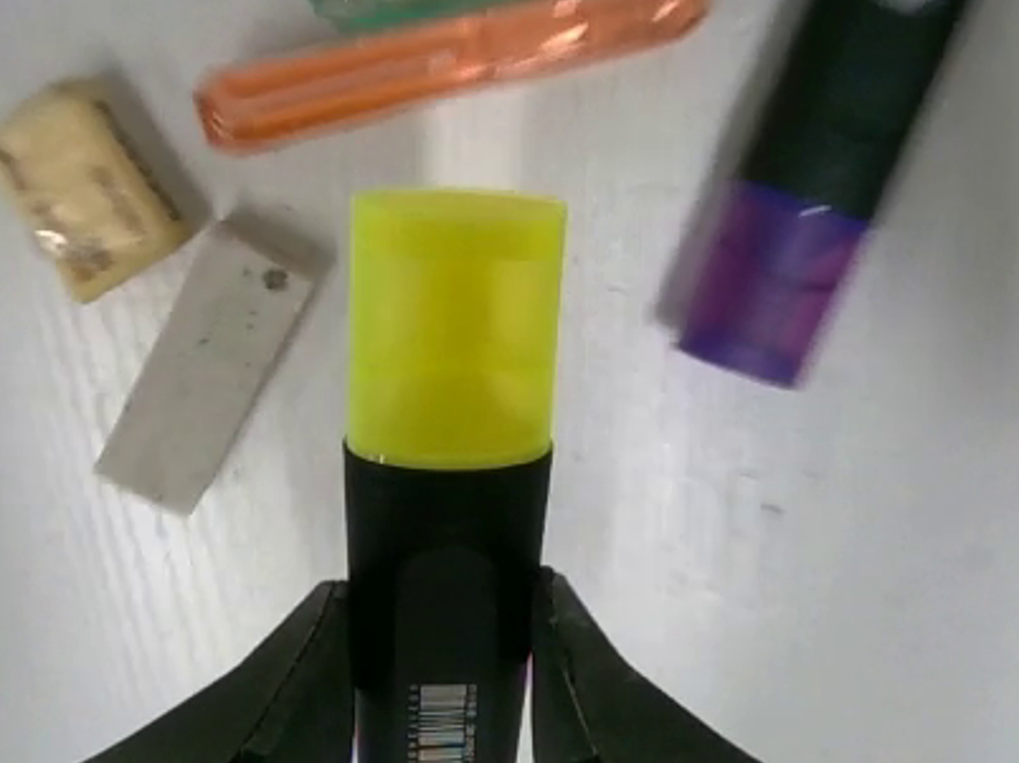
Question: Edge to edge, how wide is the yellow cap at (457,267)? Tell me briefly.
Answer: Something like 25 millimetres.

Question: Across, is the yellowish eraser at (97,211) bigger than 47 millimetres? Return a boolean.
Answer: false

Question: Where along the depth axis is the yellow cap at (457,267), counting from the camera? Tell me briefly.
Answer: Approximately 115 millimetres.

